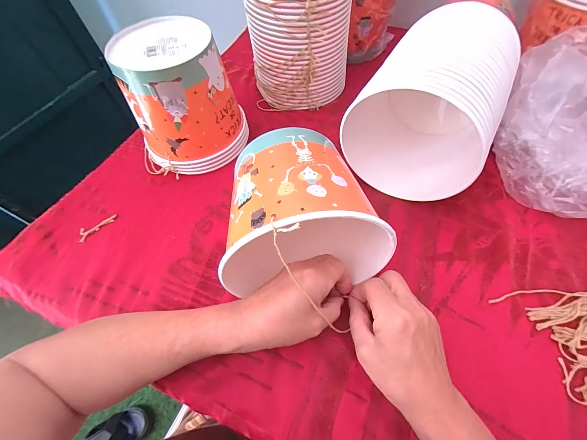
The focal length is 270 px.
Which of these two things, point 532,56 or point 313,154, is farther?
point 532,56

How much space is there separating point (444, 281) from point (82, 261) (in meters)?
0.462

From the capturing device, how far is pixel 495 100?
1.020ft

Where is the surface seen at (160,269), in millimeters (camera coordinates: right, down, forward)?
(-170, 64, 353)

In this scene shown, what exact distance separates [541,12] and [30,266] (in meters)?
0.842

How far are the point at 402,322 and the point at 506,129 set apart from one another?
327mm

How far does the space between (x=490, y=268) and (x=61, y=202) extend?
60.4 centimetres

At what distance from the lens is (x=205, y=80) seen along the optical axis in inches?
13.51

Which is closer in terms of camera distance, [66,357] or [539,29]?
[66,357]

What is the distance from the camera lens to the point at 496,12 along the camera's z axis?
0.337 meters

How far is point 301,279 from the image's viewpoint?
0.251m

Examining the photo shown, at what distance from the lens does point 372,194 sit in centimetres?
38.7

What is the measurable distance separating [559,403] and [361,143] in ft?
1.208

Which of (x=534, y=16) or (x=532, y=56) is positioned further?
(x=534, y=16)

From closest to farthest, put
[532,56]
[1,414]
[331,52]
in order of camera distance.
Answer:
[1,414] < [532,56] < [331,52]

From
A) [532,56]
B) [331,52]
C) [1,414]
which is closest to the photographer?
[1,414]

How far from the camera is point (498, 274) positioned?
32.7 cm

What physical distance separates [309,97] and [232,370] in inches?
16.84

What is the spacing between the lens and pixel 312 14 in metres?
0.369

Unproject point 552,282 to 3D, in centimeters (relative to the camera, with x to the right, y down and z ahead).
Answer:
(30.7, 7.4, 32.2)

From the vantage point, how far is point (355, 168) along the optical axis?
40.1 cm

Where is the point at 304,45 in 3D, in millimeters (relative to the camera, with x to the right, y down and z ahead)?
(16, -261, 402)

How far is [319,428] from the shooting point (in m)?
0.262
